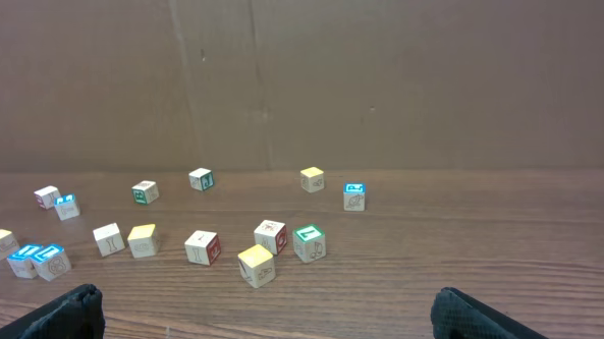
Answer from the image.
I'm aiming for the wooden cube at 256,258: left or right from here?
left
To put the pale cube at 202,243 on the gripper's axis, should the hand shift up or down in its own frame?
down
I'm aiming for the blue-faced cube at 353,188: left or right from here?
right
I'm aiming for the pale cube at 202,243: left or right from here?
left
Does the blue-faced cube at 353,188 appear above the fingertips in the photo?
yes
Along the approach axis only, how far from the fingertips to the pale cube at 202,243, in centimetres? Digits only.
26.1
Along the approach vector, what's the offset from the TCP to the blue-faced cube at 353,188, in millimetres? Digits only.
362
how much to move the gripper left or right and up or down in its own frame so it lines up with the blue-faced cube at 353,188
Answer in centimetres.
11.2 right, 13.7 down
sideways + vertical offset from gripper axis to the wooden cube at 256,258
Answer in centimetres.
2.2 left, 15.6 down
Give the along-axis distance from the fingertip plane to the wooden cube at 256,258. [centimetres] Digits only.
22.4
